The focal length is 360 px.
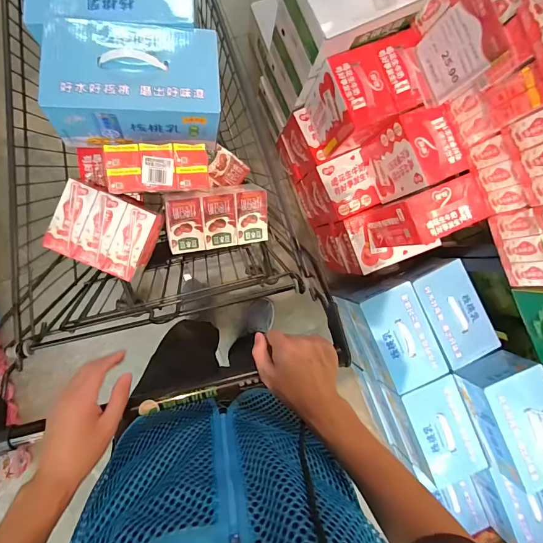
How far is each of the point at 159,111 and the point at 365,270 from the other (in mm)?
781

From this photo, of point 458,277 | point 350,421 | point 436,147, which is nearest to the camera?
point 350,421

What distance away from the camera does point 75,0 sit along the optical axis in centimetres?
54.8

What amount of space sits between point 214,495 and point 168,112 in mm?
549

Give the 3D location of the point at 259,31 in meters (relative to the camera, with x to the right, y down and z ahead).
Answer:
(-0.046, -0.899, 1.269)

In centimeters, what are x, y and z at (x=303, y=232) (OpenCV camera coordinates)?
(13.0, -16.6, 146.7)

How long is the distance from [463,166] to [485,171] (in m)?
0.052

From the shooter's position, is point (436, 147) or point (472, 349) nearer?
point (436, 147)

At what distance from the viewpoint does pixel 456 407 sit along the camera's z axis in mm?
1093

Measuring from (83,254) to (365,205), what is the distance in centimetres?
83.2

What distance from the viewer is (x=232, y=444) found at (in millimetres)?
419

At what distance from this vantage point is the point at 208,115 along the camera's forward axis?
0.598 metres

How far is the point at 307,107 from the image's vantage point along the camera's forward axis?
107.6 centimetres

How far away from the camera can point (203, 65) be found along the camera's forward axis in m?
0.591

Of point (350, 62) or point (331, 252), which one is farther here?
point (331, 252)

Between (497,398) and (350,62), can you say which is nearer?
(350,62)

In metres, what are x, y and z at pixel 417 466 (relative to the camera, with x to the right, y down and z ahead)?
(0.442, 0.584, 1.170)

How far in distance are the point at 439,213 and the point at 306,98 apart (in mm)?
508

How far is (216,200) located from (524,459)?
0.977 m

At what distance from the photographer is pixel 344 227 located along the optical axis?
3.733 feet

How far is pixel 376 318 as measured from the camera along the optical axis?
1.066m

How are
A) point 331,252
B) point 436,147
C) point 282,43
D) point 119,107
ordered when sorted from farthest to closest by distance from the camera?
point 331,252 → point 282,43 → point 436,147 → point 119,107

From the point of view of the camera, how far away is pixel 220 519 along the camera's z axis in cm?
30.8
